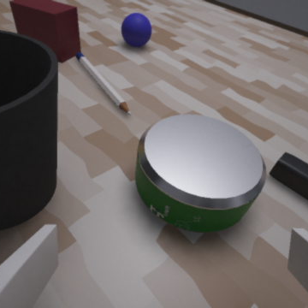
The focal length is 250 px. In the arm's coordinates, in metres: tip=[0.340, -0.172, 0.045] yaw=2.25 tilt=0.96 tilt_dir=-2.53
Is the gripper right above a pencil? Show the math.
Pencil: pixel (103, 83)
Spot straight below the gripper: (161, 278)
Offset right in the image ≈ -0.061 m
Offset up in the image ≈ 0.188 m
Image right, in the arm's axes = (cos(yaw), sin(yaw)) = (cos(2.25), sin(2.25)) = (-0.628, 0.778)
Image up, in the arm's axes = (-sin(yaw), cos(yaw)) = (-0.778, -0.628)
Move = offset right × image right + offset up × image up = -0.061 × (-0.628, 0.778) + 0.188 × (-0.778, -0.628) = (-0.108, -0.166) m
New position = tip + move = (0.340, -0.172) + (-0.108, -0.166) = (0.232, -0.338) m
Length of the move = √((-0.108)² + (-0.166)²) = 0.198 m
Lined up (within 0.02 m)? 0.198 ≥ 0.02, so no
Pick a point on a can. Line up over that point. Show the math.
Can: pixel (198, 173)
Spot straight below the gripper: (161, 278)
Offset right in the image ≈ 0.017 m
Offset up in the image ≈ 0.048 m
Image right, in the arm's axes = (cos(yaw), sin(yaw)) = (cos(2.25), sin(2.25)) = (-0.628, 0.778)
Image up, in the arm's axes = (-sin(yaw), cos(yaw)) = (-0.778, -0.628)
Move = offset right × image right + offset up × image up = 0.017 × (-0.628, 0.778) + 0.048 × (-0.778, -0.628) = (-0.048, -0.017) m
New position = tip + move = (0.340, -0.172) + (-0.048, -0.017) = (0.292, -0.189) m
Length of the move = √((-0.048)² + (-0.017)²) = 0.051 m
Already lined up (within 0.02 m)? 0.051 ≥ 0.02, so no
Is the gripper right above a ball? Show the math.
Ball: pixel (136, 30)
Spot straight below the gripper: (161, 278)
Offset right in the image ≈ -0.033 m
Offset up in the image ≈ 0.297 m
Image right, in the arm's axes = (cos(yaw), sin(yaw)) = (cos(2.25), sin(2.25)) = (-0.628, 0.778)
Image up, in the arm's axes = (-sin(yaw), cos(yaw)) = (-0.778, -0.628)
Move = offset right × image right + offset up × image up = -0.033 × (-0.628, 0.778) + 0.297 × (-0.778, -0.628) = (-0.210, -0.212) m
New position = tip + move = (0.340, -0.172) + (-0.210, -0.212) = (0.130, -0.384) m
Length of the move = √((-0.210)² + (-0.212)²) = 0.298 m
Lined up (within 0.02 m)? 0.298 ≥ 0.02, so no
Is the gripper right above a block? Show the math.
Block: pixel (49, 25)
Spot straight below the gripper: (161, 278)
Offset right in the image ≈ -0.127 m
Offset up in the image ≈ 0.242 m
Image right, in the arm's axes = (cos(yaw), sin(yaw)) = (cos(2.25), sin(2.25)) = (-0.628, 0.778)
Image up, in the arm's axes = (-sin(yaw), cos(yaw)) = (-0.778, -0.628)
Move = offset right × image right + offset up × image up = -0.127 × (-0.628, 0.778) + 0.242 × (-0.778, -0.628) = (-0.109, -0.251) m
New position = tip + move = (0.340, -0.172) + (-0.109, -0.251) = (0.231, -0.423) m
Length of the move = √((-0.109)² + (-0.251)²) = 0.274 m
Lined up (within 0.02 m)? 0.274 ≥ 0.02, so no
